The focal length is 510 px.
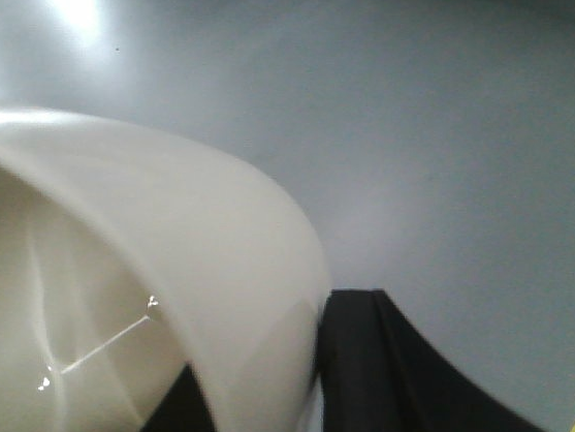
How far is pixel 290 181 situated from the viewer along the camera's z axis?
1.493 m

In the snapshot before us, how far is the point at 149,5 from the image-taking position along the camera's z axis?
2368 millimetres

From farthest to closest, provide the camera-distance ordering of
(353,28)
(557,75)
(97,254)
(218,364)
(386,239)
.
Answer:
1. (353,28)
2. (557,75)
3. (386,239)
4. (97,254)
5. (218,364)

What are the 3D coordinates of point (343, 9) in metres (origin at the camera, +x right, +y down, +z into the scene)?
(0.233, -0.864, 2.093)

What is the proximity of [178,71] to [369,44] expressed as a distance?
0.742 meters

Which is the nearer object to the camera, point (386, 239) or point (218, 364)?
point (218, 364)

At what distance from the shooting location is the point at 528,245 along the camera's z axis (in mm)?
1235

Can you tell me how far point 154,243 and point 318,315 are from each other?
4.2 cm

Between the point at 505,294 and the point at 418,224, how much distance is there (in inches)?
10.67

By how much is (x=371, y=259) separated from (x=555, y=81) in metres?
0.916

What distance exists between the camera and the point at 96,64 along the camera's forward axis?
2.086 metres

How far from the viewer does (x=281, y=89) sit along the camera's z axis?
1.797 metres

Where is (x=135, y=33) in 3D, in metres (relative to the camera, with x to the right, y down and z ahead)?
(-0.663, -0.798, 2.216)

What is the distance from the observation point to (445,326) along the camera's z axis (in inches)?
44.65

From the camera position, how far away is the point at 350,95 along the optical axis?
5.628 feet

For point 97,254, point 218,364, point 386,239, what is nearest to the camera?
point 218,364

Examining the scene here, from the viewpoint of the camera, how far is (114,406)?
0.170m

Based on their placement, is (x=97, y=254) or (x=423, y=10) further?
(x=423, y=10)

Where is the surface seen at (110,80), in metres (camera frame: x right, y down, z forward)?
(-0.690, -0.533, 1.994)

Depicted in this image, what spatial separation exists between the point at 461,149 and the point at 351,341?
4.854 feet

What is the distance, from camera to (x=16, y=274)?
165mm

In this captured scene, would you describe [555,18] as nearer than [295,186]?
No

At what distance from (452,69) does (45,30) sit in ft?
5.992
